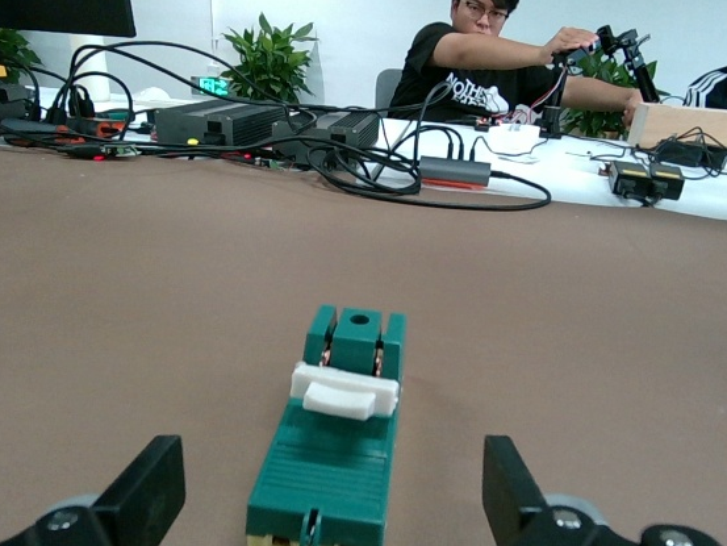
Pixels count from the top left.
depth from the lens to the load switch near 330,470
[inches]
7 inches.

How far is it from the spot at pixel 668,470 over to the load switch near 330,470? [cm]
15 centimeters.

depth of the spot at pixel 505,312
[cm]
35 centimeters.

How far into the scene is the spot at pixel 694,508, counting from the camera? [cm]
20 centimeters.

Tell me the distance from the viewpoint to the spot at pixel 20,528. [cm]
18 centimeters.

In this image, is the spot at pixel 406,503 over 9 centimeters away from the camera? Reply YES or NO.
YES.

